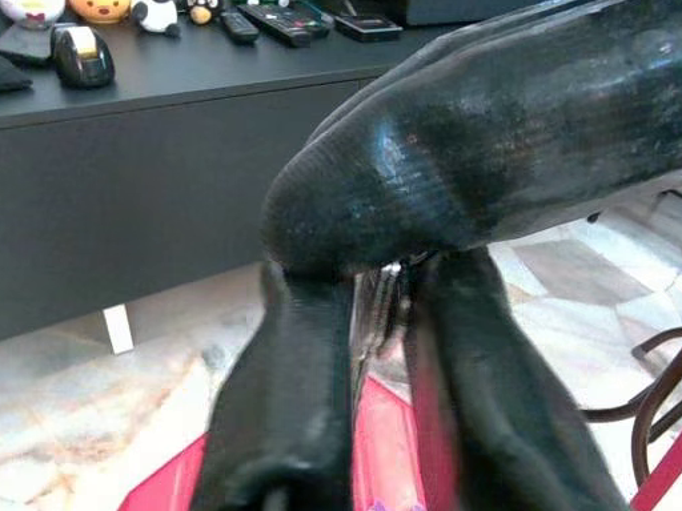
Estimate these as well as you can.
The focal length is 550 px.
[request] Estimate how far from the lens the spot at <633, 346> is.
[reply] 125.6 cm
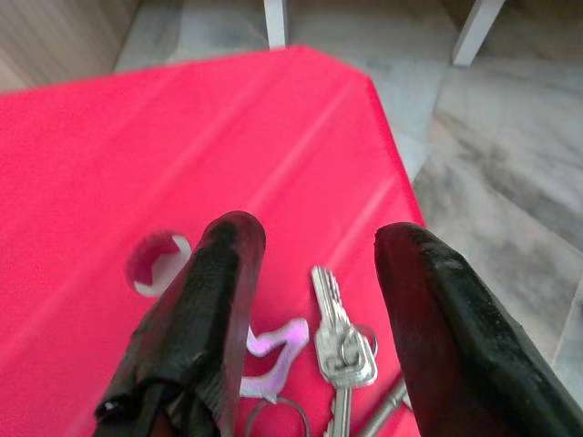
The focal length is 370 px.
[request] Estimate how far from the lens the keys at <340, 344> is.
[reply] 13.6 cm
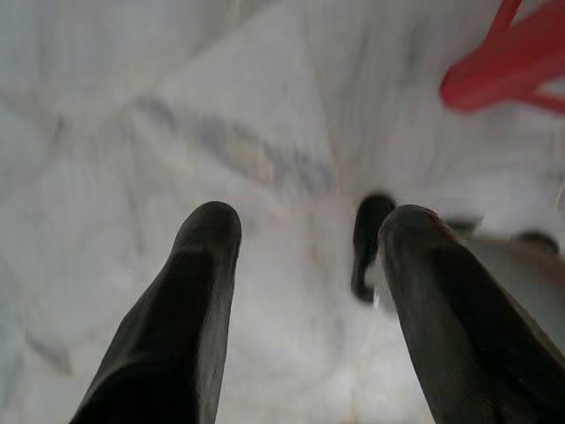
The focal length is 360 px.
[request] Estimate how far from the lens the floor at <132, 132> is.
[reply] 67.2 cm
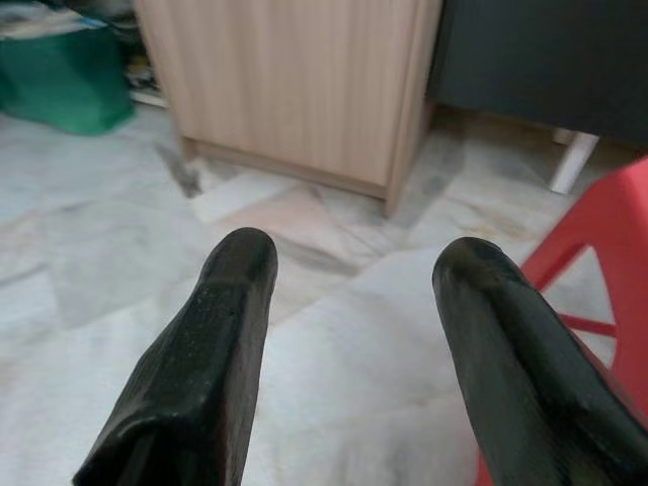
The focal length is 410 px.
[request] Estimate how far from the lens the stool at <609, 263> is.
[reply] 38.1 cm
